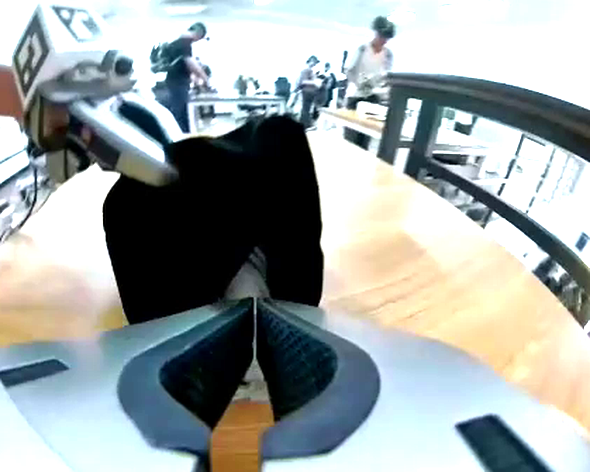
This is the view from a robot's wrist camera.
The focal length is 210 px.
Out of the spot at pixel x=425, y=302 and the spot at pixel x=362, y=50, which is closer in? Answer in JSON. {"result": "spot at pixel x=425, y=302"}
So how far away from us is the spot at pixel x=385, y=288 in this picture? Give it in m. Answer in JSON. {"result_m": 0.23}
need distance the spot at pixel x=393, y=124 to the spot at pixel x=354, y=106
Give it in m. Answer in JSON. {"result_m": 1.50}
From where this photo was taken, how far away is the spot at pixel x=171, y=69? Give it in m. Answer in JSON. {"result_m": 1.72}
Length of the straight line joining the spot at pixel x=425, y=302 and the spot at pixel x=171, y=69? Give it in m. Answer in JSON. {"result_m": 2.92}
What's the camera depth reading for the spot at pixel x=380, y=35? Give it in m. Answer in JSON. {"result_m": 1.30}
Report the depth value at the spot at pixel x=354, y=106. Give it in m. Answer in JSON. {"result_m": 1.82}
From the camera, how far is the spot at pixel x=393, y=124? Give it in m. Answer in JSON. {"result_m": 0.64}
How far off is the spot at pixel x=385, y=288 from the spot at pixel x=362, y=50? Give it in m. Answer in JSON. {"result_m": 2.15}
